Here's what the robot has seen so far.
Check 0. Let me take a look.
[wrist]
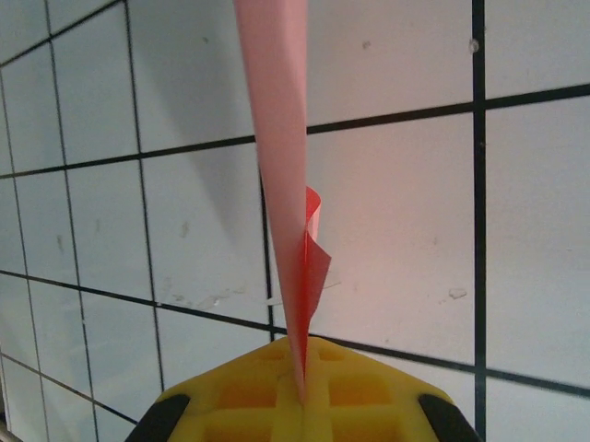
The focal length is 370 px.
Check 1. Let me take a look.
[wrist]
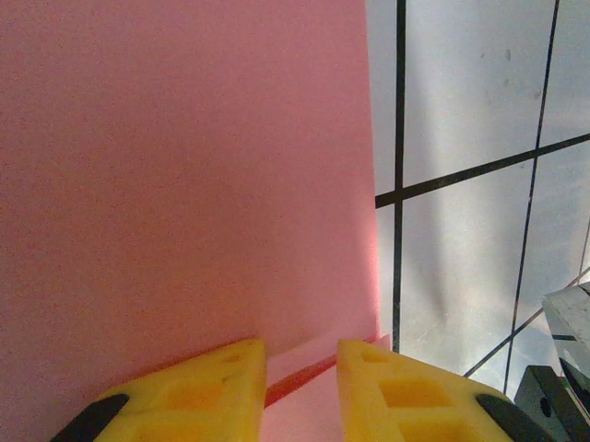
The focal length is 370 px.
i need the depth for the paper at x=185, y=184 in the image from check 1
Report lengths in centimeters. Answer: The depth at the paper at x=185, y=184 in the image from check 1 is 7.2 cm.
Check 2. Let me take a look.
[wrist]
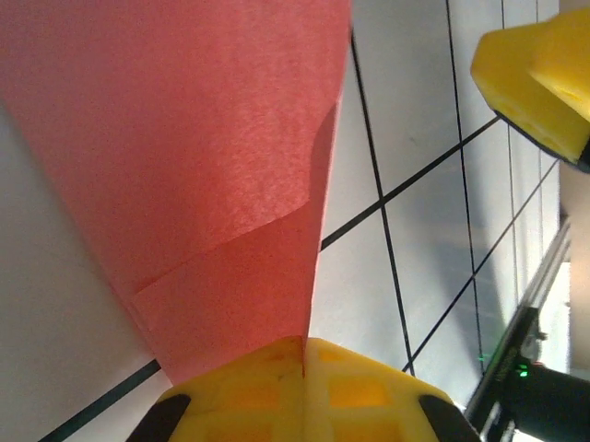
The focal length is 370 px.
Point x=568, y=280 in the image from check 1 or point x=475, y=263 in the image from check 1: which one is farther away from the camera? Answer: Between point x=475, y=263 in the image from check 1 and point x=568, y=280 in the image from check 1, the one that lies farther from the camera is point x=568, y=280 in the image from check 1.
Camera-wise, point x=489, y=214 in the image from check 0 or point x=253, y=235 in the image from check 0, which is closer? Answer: Looking at point x=489, y=214 in the image from check 0 and point x=253, y=235 in the image from check 0, what sits nearer the lens is point x=489, y=214 in the image from check 0.
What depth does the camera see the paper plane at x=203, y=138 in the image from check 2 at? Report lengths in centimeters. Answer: The paper plane at x=203, y=138 in the image from check 2 sits 10.8 cm from the camera.
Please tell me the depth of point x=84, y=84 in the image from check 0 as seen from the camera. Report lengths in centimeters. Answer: The distance between the camera and point x=84, y=84 in the image from check 0 comes out to 26.5 cm.
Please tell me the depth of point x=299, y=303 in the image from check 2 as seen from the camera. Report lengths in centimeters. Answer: The distance from the camera to point x=299, y=303 in the image from check 2 is 14.0 cm.
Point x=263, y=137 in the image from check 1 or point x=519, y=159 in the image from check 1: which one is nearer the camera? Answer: Between point x=263, y=137 in the image from check 1 and point x=519, y=159 in the image from check 1, the one more in the foreground is point x=263, y=137 in the image from check 1.
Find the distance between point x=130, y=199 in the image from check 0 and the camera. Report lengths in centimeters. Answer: The depth of point x=130, y=199 in the image from check 0 is 24.9 cm.
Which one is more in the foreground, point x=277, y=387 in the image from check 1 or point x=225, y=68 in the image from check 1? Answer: Of point x=277, y=387 in the image from check 1 and point x=225, y=68 in the image from check 1, the camera is closer to point x=225, y=68 in the image from check 1.
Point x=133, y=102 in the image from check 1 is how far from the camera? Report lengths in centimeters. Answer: From the lens, point x=133, y=102 in the image from check 1 is about 6.4 cm away.
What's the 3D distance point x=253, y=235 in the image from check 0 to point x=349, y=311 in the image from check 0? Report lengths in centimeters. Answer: The distance from point x=253, y=235 in the image from check 0 to point x=349, y=311 in the image from check 0 is 6.3 cm.
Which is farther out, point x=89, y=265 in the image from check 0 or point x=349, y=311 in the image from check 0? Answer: As for point x=89, y=265 in the image from check 0 and point x=349, y=311 in the image from check 0, the farther away is point x=89, y=265 in the image from check 0.
